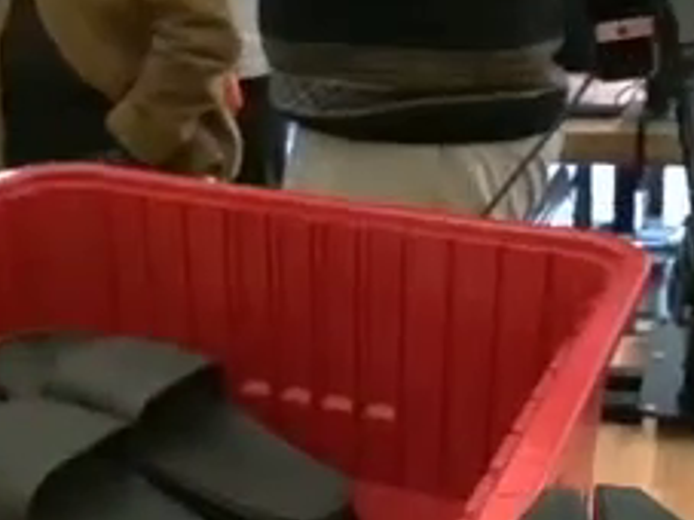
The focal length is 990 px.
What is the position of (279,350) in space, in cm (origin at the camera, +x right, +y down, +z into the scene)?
(-4.5, 6.5, 71.2)

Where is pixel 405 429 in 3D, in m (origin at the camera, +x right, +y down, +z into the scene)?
(0.042, 0.119, 0.687)

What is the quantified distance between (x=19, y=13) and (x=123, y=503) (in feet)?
4.957

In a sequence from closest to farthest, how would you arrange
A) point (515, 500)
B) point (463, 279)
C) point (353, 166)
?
1. point (515, 500)
2. point (463, 279)
3. point (353, 166)

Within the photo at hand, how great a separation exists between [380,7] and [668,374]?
0.513 meters

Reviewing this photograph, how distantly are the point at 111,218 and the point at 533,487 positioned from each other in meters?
0.471

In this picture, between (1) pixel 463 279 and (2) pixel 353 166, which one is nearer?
(1) pixel 463 279

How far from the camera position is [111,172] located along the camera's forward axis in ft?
2.462

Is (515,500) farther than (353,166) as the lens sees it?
No

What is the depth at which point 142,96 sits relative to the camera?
1.839 metres

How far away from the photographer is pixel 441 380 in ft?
2.178

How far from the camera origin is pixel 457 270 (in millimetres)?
636

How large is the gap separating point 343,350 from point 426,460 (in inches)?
3.78

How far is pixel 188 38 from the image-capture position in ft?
5.962

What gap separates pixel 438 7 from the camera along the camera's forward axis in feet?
3.537

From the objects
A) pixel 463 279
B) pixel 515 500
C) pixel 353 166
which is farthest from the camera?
pixel 353 166

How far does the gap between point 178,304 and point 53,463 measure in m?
0.226

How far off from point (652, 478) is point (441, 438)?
171 mm

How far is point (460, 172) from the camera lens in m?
1.185

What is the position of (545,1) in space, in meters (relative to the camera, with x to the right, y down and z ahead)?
(0.221, -0.283, 1.099)

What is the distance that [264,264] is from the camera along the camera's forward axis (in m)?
0.698

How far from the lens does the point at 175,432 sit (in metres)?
0.616
